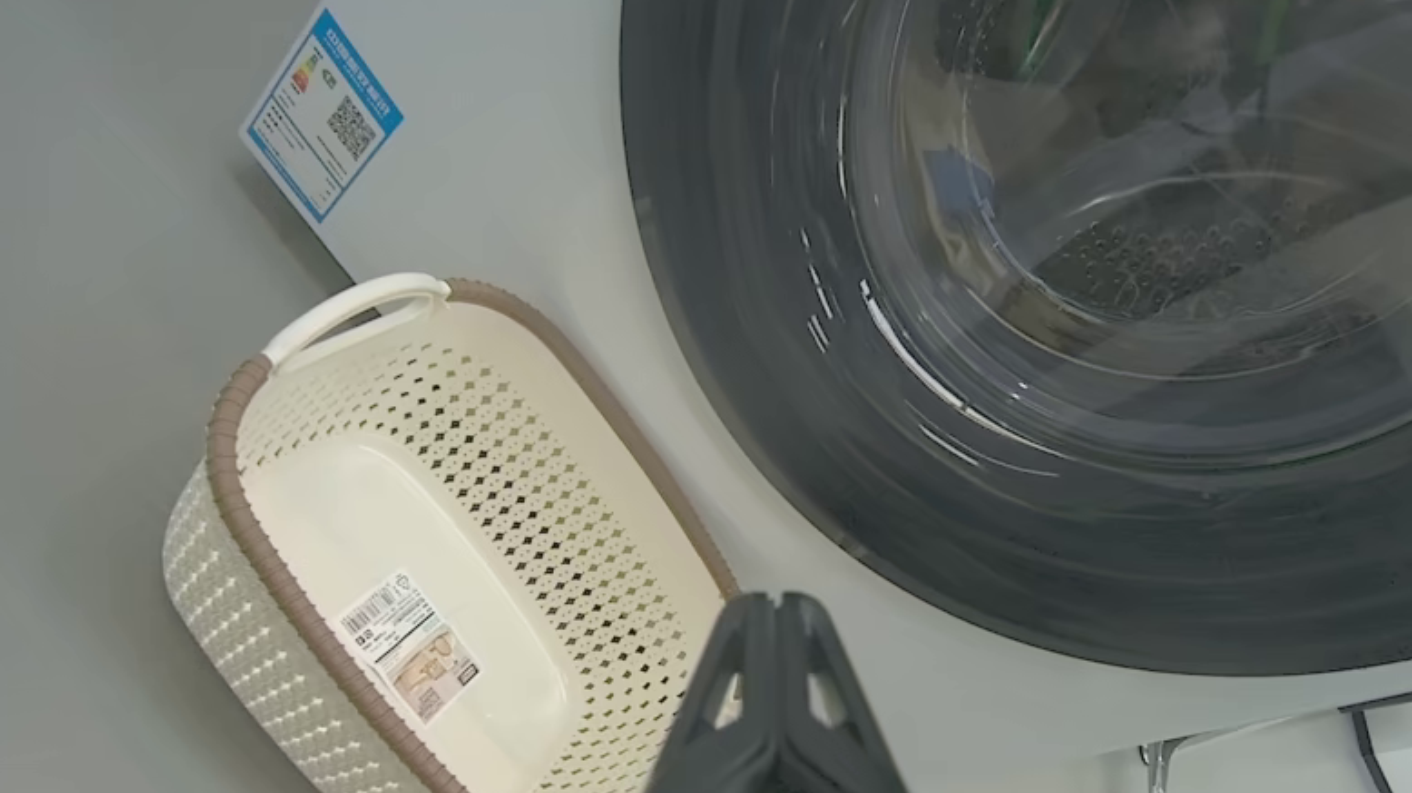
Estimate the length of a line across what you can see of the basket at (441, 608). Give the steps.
Physical size ≈ 24.3 cm
Endpoints: (280, 743), (643, 441)
Size in pixels = sqrt((643 - 280)^2 + (743 - 441)^2) = 472 px
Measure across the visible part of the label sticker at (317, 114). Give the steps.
Physical size ≈ 7.1 cm
Endpoints: (276, 81), (370, 156)
Size in pixels = sqrt((370 - 276)^2 + (156 - 81)^2) = 120 px
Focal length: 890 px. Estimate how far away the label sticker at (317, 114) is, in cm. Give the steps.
Depth = focal length * physical size / size in pixels = 890 * 7.1 / 120 = 52.7 cm
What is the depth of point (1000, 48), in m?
0.382
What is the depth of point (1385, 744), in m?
2.812
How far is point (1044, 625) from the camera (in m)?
0.442
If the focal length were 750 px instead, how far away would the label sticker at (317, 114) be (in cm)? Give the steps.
Depth = focal length * physical size / size in pixels = 750 * 7.1 / 120 = 44.4 cm
